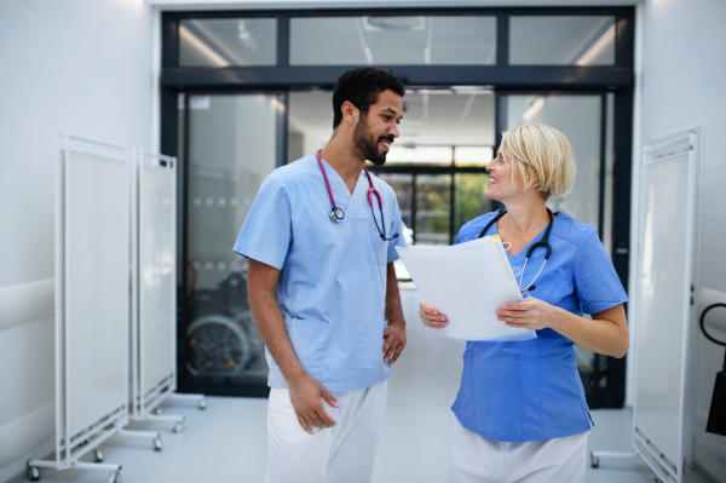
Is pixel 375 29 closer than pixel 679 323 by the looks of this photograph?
No

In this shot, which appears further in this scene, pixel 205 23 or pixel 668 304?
pixel 205 23

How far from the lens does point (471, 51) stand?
10.5ft

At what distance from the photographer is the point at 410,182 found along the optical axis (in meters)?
6.69

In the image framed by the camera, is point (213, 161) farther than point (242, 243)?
Yes

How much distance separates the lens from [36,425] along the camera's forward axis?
2250mm

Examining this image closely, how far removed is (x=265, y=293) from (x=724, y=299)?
2.08 m

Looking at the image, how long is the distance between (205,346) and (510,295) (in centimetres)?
294

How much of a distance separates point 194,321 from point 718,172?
3.23m

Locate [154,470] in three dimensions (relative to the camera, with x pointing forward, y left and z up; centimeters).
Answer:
(235, 103, -113)

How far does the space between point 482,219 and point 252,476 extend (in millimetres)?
1788

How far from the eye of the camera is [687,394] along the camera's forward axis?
6.66ft

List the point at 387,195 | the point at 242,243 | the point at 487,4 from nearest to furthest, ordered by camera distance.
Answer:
the point at 242,243 → the point at 387,195 → the point at 487,4

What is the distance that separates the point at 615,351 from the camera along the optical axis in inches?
40.9

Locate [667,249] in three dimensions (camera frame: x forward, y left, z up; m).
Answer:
(2.20, -1.40, -0.04)

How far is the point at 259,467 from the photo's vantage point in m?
2.38

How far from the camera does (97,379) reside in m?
2.32

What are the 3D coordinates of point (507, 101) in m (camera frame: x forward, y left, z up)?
(3.21, -0.98, 0.95)

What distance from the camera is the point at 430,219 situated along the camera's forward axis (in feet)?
22.9

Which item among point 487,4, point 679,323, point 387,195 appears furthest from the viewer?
point 487,4

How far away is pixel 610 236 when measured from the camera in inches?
125

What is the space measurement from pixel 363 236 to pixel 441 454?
177 centimetres

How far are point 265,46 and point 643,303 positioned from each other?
2807 mm
